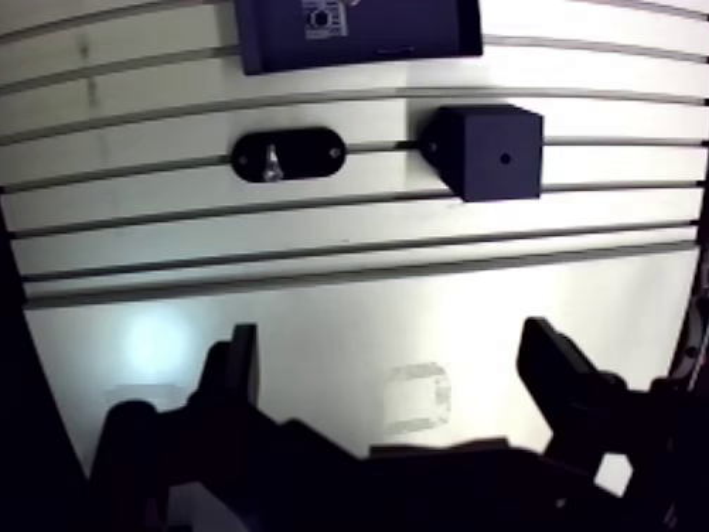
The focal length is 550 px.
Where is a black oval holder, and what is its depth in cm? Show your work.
Position in the image: (287, 154)
Endpoints: (228, 159), (345, 149)
Apparent span = √((345 − 228)² + (159 − 149)²) = 117 px
Real span ≈ 10.6 cm
Distance from the camera = focal length × real span / apparent span = 550 × 10.6 / 117 = 49.8 cm
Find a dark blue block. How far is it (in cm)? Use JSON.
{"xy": [487, 147], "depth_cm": 42.3}
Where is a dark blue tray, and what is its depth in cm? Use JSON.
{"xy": [421, 37], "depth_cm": 44.3}
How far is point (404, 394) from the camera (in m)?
0.601
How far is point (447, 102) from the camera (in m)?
0.476
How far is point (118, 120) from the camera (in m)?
0.476
